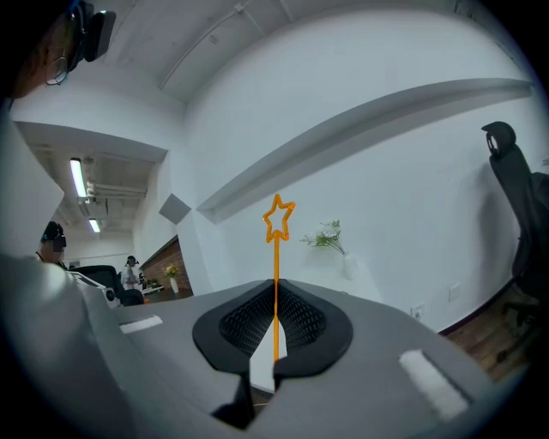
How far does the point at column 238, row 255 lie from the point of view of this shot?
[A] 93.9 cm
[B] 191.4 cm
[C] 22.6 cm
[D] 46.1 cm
A
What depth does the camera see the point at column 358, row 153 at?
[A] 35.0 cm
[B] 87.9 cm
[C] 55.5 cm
C
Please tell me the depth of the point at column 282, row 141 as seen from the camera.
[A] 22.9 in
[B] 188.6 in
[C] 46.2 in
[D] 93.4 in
A
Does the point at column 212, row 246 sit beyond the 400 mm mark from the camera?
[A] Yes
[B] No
A
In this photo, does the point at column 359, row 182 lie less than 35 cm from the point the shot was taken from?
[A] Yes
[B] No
B
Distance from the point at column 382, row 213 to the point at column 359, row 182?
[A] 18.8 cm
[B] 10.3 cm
A
